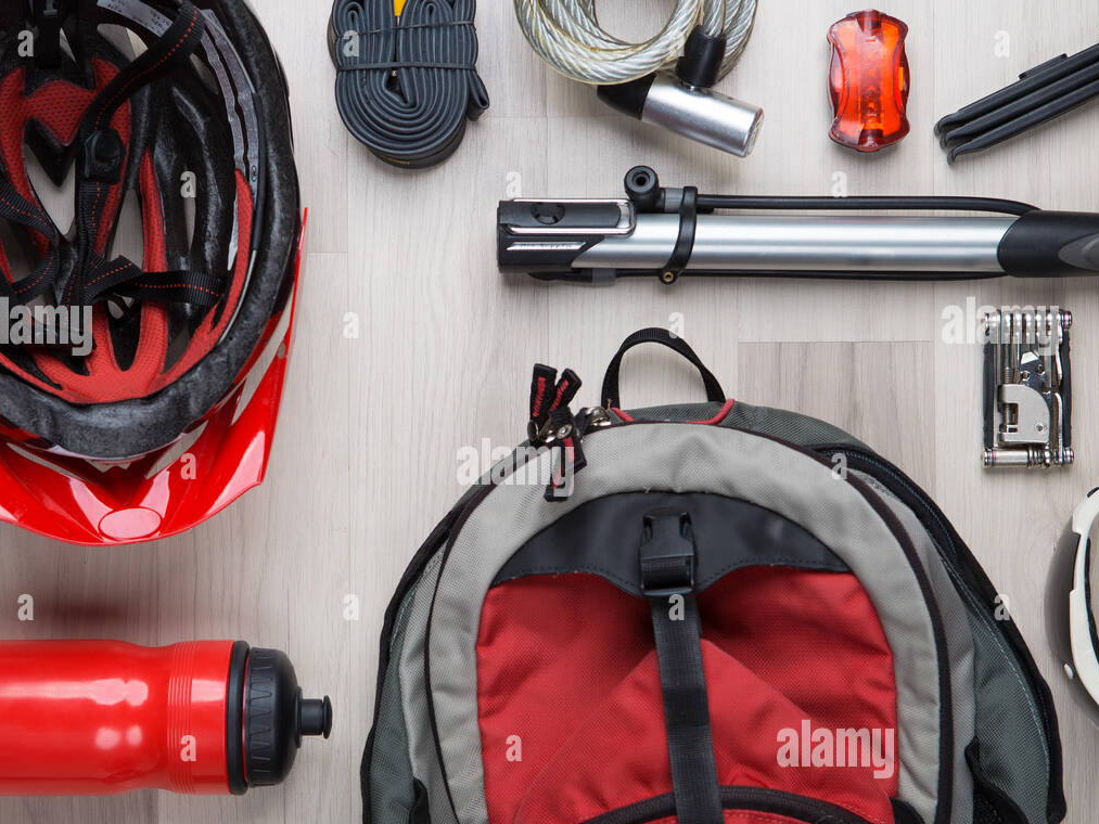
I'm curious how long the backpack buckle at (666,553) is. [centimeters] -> Roughly 4.1 cm.
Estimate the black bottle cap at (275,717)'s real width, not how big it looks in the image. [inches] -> Roughly 2.5 in.
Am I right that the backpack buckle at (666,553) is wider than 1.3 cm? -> Yes.
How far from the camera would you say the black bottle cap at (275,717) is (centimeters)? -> Roughly 66.1 cm.
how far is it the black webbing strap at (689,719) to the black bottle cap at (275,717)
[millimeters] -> Roughly 196 mm.
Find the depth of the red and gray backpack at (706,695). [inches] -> Roughly 25.1 in.
